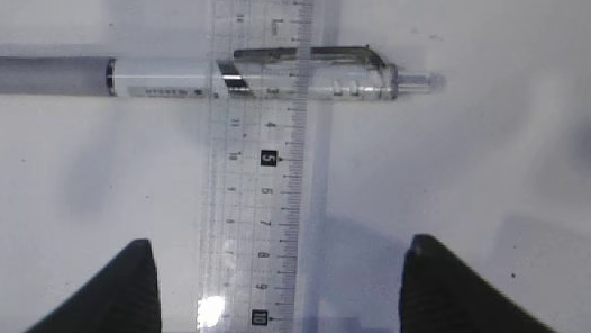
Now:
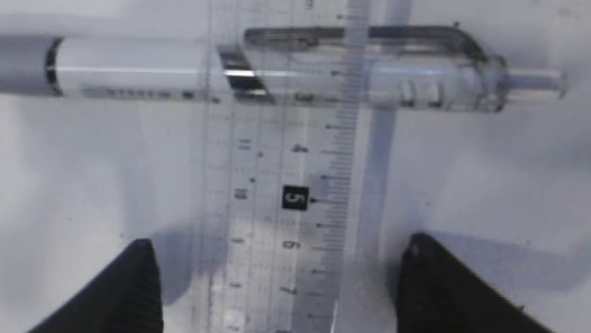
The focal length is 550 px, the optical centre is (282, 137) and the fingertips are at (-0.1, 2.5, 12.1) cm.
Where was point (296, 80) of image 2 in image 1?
[267, 80]
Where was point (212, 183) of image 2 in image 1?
[214, 150]
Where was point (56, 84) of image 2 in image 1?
[113, 88]
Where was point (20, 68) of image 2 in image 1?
[89, 76]
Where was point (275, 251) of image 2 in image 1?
[256, 195]
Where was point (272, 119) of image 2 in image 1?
[253, 106]
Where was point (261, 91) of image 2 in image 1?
[245, 88]
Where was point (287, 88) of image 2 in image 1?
[261, 85]
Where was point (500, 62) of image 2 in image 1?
[393, 67]
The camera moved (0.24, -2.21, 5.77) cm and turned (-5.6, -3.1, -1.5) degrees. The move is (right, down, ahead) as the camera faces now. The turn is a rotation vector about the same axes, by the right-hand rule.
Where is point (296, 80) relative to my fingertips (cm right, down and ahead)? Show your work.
Match in image 1: (267, 80)
Lens distortion: small
Corrected for the turn = (267, 80) rotated by (5.6, 3.1, 1.5) degrees = (299, 25)
Shift in y = 25 - 80 = -55 px
Pixels from centre = 25 - 137 = -112 px
Depth = (focal length * move down - pixels from centre * move ahead) / shift = (550 * (-2.21) - (-112) * 5.77) / (-55) = (-1215.5 - (-646.24)) / (-55) = -569.26 / (-55) = 10.4 cm
Right of the camera = (x - centre x) * depth / focal length = (296 - 282) * 10.4 / 550 = 0.3 cm
Down from the camera = (y - centre y) * depth / focal length = (80 - 137) * 10.4 / 550 = -1.1 cm
Offset = (right, down, depth) - fingertips = (0.3, -1.1, 10.4) - (-0.1, 2.5, 12.1) = (0.4, -3.6, -1.7) cm
Between the fingers? no
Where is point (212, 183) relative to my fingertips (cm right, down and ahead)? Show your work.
Match in image 1: (214, 150)
Lens distortion: small
Corrected for the turn = (214, 150) rotated by (5.6, 3.1, 1.5) degrees = (244, 95)
Shift in y = 95 - 183 = -88 px
Pixels from centre = 95 - 137 = -42 px
Depth = (focal length * move down - pixels from centre * move ahead) / shift = (550 * (-2.21) - (-42) * 5.77) / (-88) = (-1215.5 - (-242.34)) / (-88) = -973.16 / (-88) = 11.1 cm
Right of the camera = (x - centre x) * depth / focal length = (212 - 282) * 11.1 / 550 = -1.4 cm
Down from the camera = (y - centre y) * depth / focal length = (183 - 137) * 11.1 / 550 = 0.9 cm
Offset = (right, down, depth) - fingertips = (-1.4, 0.9, 11.1) - (-0.1, 2.5, 12.1) = (-1.3, -1.6, -1.0) cm
Between the fingers? no
